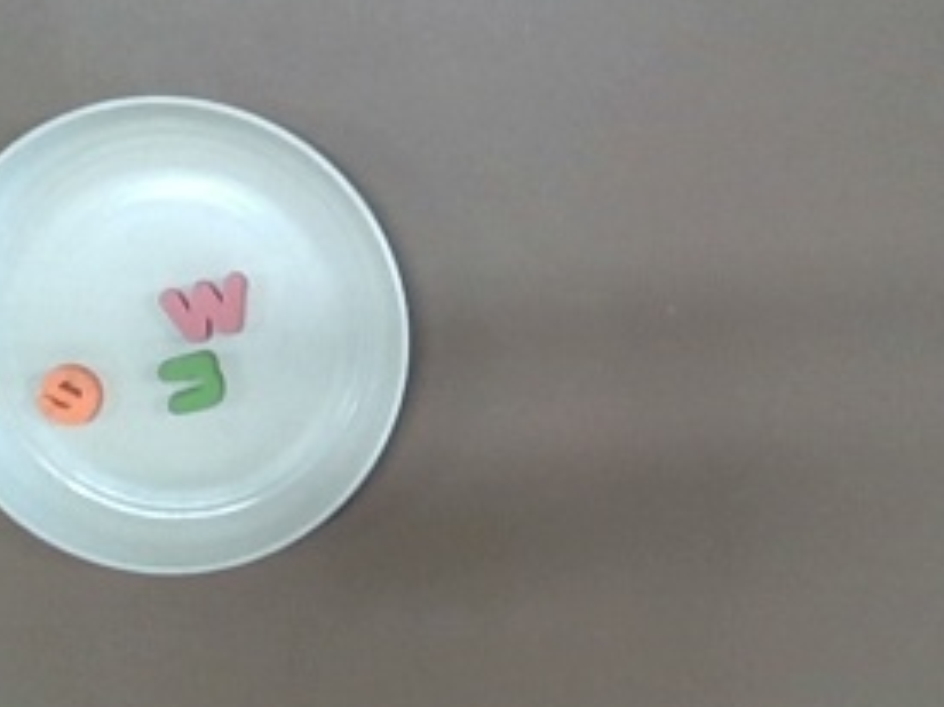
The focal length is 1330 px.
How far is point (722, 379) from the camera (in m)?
0.56
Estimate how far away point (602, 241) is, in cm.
55.5
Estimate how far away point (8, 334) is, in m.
0.56
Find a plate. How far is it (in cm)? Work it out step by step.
Position in the image: (166, 296)
Edge pixels: (164, 97), (164, 571)
Span in the image = 571 - 97 = 474 px
Real span: about 19.6 cm
Distance = focal length * real span / span in the image = 1330 * 19.6 / 474 = 55.0 cm
